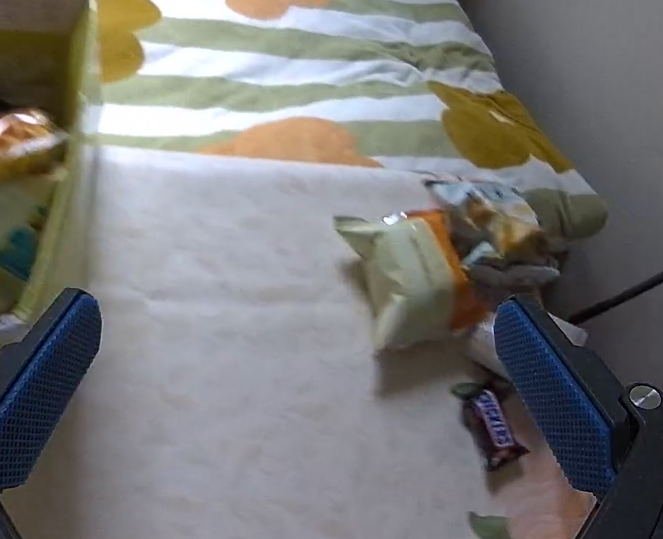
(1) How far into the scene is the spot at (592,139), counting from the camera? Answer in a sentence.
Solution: From the lens, the spot at (592,139) is about 845 mm away.
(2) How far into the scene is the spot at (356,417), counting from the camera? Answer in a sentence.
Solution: From the lens, the spot at (356,417) is about 340 mm away.
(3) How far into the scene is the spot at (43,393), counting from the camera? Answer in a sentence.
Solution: From the lens, the spot at (43,393) is about 82 mm away.
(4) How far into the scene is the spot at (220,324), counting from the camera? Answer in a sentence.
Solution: From the lens, the spot at (220,324) is about 336 mm away.
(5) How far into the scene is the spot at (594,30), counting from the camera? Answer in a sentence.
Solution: From the lens, the spot at (594,30) is about 797 mm away.
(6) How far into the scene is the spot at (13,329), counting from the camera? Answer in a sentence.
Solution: From the lens, the spot at (13,329) is about 175 mm away.
